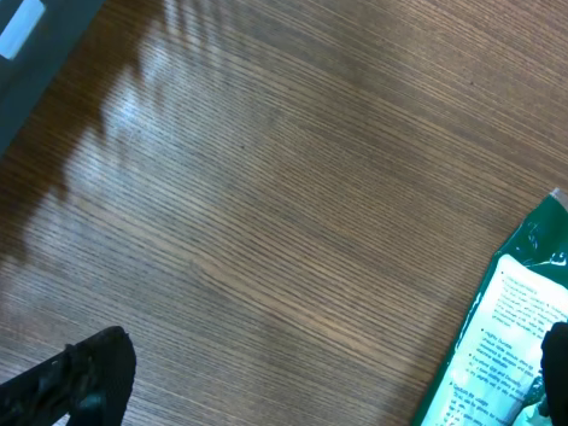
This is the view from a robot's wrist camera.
Input: What's the approach distance from the fingertips to the green packet in m? Number only.
Output: 0.118
Input: Would the gripper have to move left or right to meet the green packet?
Output: right
